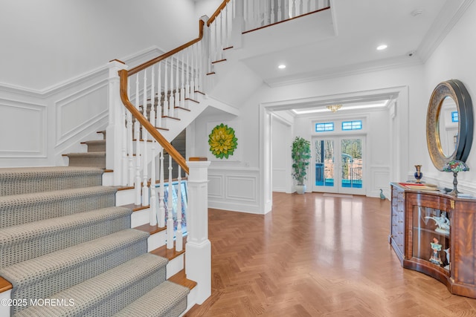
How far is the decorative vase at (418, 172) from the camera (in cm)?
302.9
